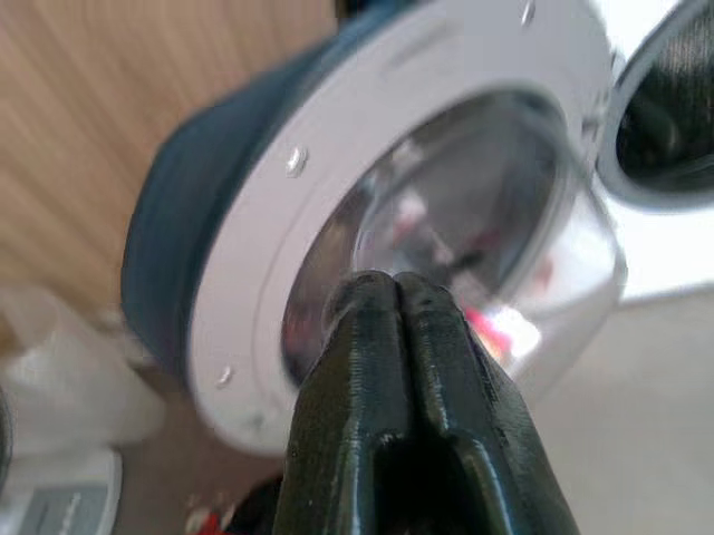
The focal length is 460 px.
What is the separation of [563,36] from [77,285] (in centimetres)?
86.3

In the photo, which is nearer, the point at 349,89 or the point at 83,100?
the point at 349,89

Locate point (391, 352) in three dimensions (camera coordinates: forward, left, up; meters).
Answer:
(0.065, -0.004, -0.012)

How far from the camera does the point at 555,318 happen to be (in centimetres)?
39.6

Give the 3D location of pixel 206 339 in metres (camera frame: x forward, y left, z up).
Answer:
(0.276, 0.094, -0.045)

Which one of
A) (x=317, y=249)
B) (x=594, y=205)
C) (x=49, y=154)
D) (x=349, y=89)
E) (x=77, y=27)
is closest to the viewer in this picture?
(x=349, y=89)

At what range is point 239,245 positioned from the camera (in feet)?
0.814

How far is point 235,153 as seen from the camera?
22.8cm

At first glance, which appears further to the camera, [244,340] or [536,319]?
[536,319]

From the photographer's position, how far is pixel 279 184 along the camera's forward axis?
9.46 inches

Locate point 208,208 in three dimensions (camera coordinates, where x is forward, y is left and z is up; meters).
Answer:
(0.236, 0.080, 0.029)

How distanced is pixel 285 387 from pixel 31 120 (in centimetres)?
48.4

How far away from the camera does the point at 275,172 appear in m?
0.234

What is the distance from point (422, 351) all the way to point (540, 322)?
1.182 feet

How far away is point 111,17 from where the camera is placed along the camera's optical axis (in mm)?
474

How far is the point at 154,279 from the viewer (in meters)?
0.254

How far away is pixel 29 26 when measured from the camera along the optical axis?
476 millimetres

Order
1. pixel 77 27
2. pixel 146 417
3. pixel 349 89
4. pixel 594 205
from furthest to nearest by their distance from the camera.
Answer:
pixel 146 417
pixel 77 27
pixel 594 205
pixel 349 89

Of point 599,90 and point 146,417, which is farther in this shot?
point 146,417

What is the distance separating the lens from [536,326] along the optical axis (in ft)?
1.285

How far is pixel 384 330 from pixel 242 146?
0.602 ft

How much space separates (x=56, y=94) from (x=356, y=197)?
46.6cm

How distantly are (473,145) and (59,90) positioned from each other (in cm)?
49.8
